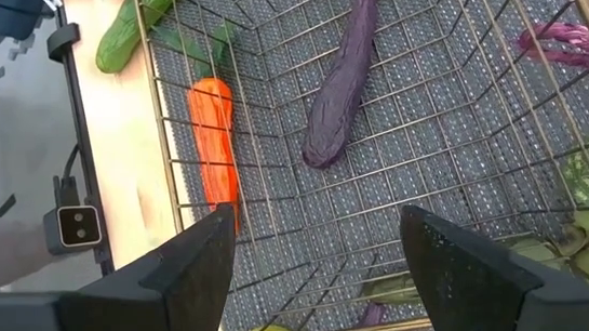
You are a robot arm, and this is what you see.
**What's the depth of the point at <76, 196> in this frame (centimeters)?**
The distance between the lens and the point at <76, 196> is 39.1 centimeters.

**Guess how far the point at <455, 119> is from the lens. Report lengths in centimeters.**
The camera sees the point at <455, 119> at a depth of 26.7 centimeters.

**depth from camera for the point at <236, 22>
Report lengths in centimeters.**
The estimated depth of the point at <236, 22> from the camera is 35.3 centimeters.

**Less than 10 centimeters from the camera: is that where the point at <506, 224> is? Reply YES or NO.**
NO

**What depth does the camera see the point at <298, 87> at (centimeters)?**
The depth of the point at <298, 87> is 31.9 centimeters.

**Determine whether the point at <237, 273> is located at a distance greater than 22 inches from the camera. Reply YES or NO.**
NO

